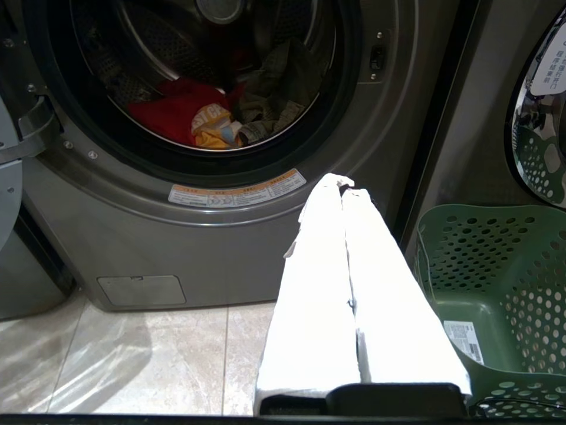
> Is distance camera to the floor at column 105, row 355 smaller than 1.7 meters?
Yes
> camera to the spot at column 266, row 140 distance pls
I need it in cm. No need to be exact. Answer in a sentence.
From the lens, the spot at column 266, row 140 is about 70 centimeters away.
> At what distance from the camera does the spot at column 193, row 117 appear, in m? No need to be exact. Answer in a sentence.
Measured from the camera, the spot at column 193, row 117 is 0.78 meters away.
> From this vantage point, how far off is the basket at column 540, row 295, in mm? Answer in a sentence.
Along the camera's viewing axis, the basket at column 540, row 295 is 721 millimeters out.
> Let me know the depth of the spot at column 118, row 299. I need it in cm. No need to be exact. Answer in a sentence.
The spot at column 118, row 299 has a depth from the camera of 81 centimeters.
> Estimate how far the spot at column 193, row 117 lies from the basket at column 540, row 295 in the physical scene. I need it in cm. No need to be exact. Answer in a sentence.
The vector from the basket at column 540, row 295 to the spot at column 193, row 117 has a length of 77 centimeters.
